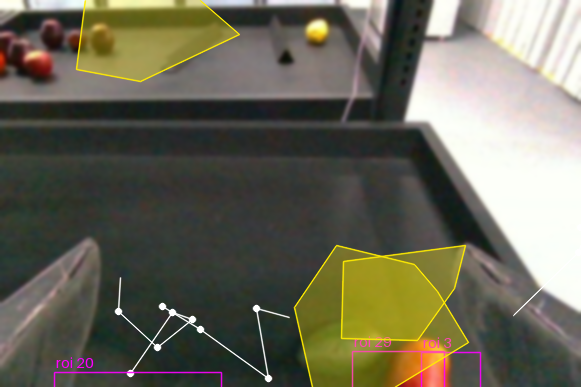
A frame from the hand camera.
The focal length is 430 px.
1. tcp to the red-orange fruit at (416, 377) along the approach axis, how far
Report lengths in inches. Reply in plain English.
Looking down the gripper's axis, the fingertips are behind the red-orange fruit at (416, 377) by 7.2 inches.
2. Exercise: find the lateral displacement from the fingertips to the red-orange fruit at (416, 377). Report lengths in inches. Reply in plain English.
For the fingers to line up with the red-orange fruit at (416, 377), the hand should shift 6.5 inches to the right.
